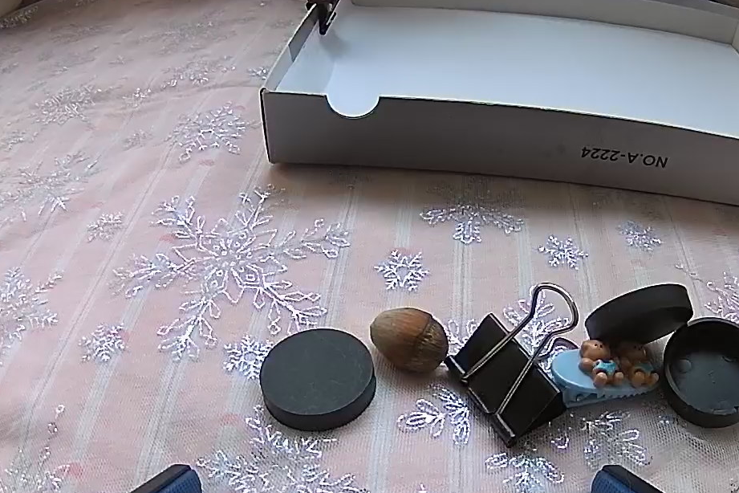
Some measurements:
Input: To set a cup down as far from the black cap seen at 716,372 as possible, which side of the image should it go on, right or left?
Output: left
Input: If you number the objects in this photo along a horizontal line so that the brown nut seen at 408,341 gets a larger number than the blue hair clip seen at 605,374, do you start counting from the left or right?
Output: right
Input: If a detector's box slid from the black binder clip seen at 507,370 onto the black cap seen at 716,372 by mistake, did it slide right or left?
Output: right
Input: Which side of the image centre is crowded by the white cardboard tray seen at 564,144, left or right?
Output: right
